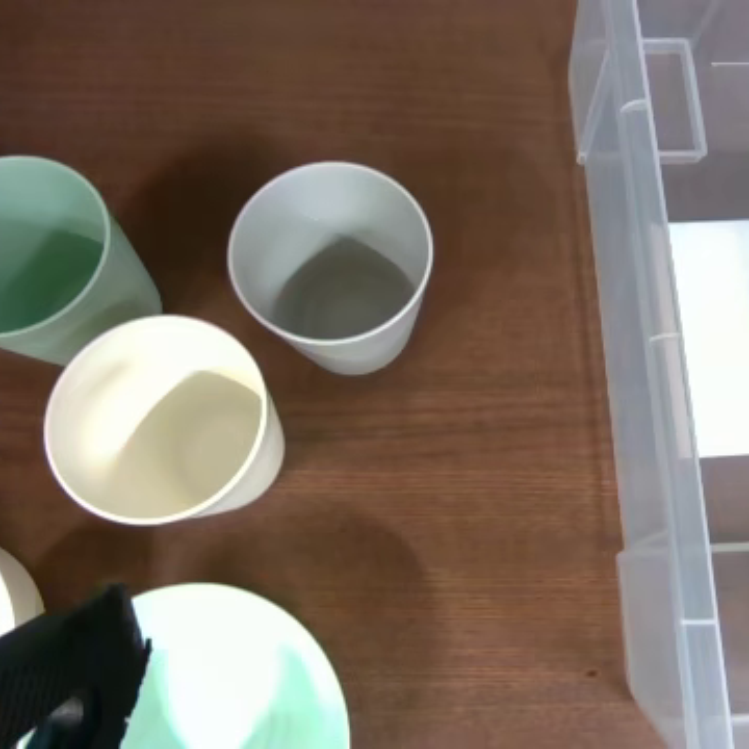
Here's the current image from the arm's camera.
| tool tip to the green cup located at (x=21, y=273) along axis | 22.5 cm |
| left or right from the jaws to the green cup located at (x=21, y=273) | Left |
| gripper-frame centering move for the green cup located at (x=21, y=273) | Left by 20.5 cm and down by 2.0 cm |
